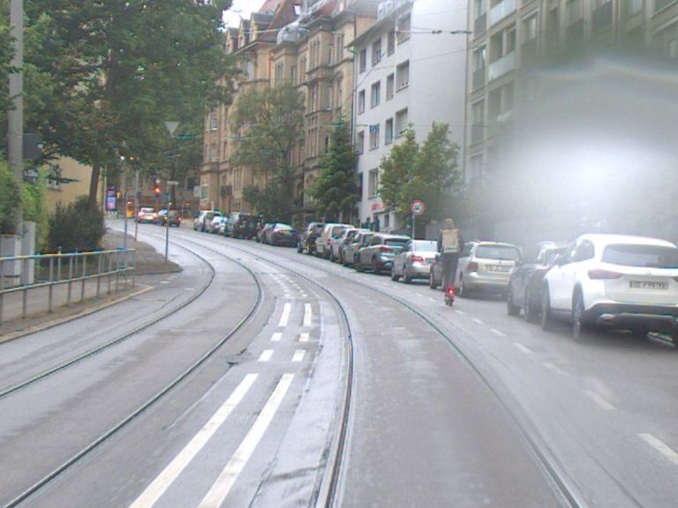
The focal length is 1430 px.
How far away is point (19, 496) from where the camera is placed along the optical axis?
335 inches

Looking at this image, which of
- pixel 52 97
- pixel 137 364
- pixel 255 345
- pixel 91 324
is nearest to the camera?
pixel 137 364

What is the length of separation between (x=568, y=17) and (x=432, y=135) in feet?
36.1

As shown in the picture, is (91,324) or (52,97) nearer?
(91,324)

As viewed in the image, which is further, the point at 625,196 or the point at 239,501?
the point at 625,196

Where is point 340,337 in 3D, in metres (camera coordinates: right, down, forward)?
(0.03, 1.11, 19.95)

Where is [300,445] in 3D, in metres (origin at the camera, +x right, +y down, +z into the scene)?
(-0.27, 1.31, 10.37)

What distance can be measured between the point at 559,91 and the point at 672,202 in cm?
2555

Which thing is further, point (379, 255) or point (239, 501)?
point (379, 255)

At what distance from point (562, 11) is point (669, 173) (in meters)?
22.4

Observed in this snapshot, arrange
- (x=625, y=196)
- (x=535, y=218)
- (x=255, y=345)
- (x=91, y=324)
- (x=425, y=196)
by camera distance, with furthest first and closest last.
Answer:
(x=425, y=196) → (x=535, y=218) → (x=625, y=196) → (x=91, y=324) → (x=255, y=345)

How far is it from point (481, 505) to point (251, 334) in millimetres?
12532

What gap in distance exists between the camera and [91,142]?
56.0 meters

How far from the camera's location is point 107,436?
10.8 metres

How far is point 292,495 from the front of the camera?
8312 millimetres

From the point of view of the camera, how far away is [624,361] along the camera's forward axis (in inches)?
689

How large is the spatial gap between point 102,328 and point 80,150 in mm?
33128

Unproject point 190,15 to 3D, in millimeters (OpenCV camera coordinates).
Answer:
(-6454, -9930, 63266)

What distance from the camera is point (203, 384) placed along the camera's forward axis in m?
14.4

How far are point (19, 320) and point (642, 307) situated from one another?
938cm

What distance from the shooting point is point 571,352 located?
18.7m

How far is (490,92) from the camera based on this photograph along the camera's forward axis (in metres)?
75.7

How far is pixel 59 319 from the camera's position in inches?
897
